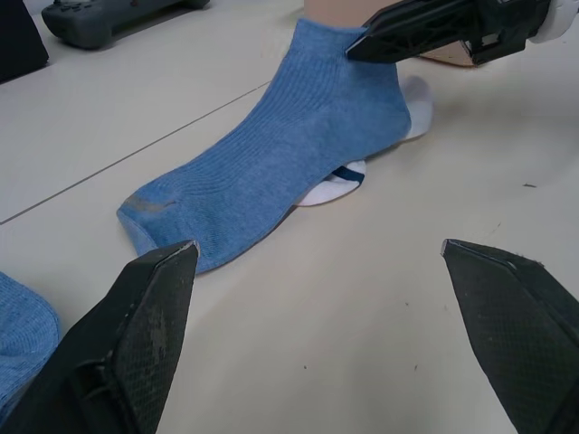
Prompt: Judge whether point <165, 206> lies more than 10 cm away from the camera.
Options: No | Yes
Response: Yes

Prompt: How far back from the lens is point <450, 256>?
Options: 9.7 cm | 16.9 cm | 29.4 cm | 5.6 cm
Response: 9.7 cm

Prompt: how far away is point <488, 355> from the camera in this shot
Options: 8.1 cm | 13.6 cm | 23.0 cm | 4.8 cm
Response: 8.1 cm

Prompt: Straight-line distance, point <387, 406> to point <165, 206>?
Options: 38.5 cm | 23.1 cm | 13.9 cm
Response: 13.9 cm

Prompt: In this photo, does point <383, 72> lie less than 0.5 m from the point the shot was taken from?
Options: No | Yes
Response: Yes

